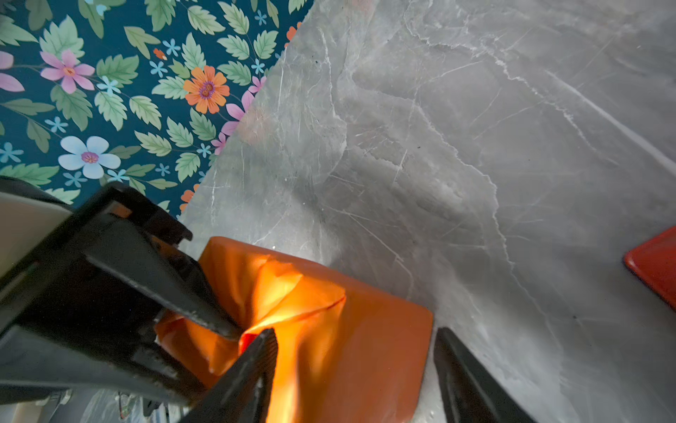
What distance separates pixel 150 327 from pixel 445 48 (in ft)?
1.254

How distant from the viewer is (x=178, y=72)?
21.25 inches

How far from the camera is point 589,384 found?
139 mm

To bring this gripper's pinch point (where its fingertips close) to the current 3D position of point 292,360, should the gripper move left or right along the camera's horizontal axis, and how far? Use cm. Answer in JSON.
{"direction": "left", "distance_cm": 2.4}

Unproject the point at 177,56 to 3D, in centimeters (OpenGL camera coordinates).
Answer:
(-39.9, 31.0, -52.7)

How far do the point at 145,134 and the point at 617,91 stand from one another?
0.785m

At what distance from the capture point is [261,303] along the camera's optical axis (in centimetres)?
12.2

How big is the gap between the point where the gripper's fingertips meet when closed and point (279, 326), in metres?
0.036

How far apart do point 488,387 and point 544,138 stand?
20.8 centimetres

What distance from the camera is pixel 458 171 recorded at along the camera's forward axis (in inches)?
9.04

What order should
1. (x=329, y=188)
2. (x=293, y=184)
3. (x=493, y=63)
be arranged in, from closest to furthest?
1. (x=493, y=63)
2. (x=329, y=188)
3. (x=293, y=184)

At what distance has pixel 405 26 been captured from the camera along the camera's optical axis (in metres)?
0.354

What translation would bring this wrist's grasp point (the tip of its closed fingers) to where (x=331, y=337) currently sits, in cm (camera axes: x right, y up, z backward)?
(-0.9, -0.1, -0.3)

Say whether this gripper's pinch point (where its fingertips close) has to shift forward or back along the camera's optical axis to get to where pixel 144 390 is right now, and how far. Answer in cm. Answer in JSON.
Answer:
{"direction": "forward", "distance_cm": 2.0}

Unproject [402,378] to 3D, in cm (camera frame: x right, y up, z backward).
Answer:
(3.1, -10.8, -15.6)

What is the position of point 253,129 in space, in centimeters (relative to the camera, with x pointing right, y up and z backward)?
(-22.3, 15.4, -52.0)

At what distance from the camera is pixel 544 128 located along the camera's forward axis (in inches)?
7.95

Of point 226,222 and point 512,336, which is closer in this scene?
point 512,336

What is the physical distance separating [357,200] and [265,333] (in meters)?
0.210

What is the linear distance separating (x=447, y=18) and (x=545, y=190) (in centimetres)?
25.6

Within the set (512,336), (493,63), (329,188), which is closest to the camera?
(512,336)

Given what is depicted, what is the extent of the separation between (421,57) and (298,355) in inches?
13.41

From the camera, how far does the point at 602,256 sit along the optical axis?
0.155 m

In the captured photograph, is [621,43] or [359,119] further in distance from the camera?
[359,119]

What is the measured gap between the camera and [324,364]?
0.094 m

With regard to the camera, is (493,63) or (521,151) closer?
(521,151)

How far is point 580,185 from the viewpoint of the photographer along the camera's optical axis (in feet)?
0.573
